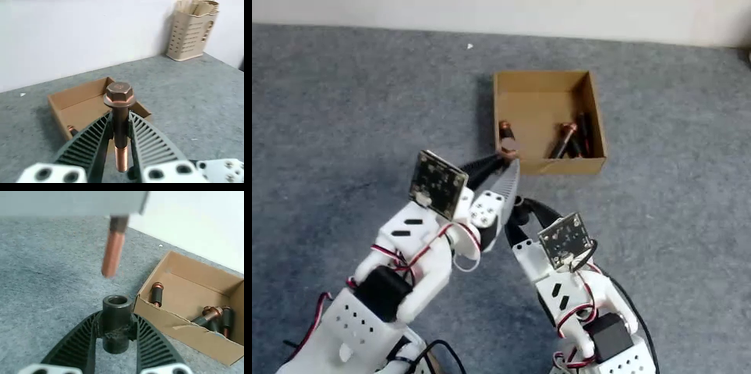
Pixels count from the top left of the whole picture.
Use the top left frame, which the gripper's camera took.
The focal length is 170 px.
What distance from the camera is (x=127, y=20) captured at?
51.5 cm

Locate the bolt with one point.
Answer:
(121, 129)

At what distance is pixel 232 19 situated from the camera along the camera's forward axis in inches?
30.05

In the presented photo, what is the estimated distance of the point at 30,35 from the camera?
400 mm

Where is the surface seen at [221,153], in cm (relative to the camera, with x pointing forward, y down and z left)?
(33.7, 12.2, -19.4)

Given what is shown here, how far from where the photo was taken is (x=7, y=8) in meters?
0.348

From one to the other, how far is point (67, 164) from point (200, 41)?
67.6 centimetres

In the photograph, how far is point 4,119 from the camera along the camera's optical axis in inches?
14.33

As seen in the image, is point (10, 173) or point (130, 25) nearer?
point (10, 173)

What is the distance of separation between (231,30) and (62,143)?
87.9cm

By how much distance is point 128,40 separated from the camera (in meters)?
0.559

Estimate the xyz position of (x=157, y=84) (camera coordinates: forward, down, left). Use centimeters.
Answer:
(51.4, -2.1, -10.5)

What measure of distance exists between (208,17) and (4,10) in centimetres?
58.4

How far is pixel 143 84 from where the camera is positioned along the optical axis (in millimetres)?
509

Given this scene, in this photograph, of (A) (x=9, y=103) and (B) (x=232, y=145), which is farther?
(A) (x=9, y=103)

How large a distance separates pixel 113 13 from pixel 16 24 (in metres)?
0.242

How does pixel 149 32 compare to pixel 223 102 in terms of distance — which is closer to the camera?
pixel 223 102

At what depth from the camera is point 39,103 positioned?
41.1 cm
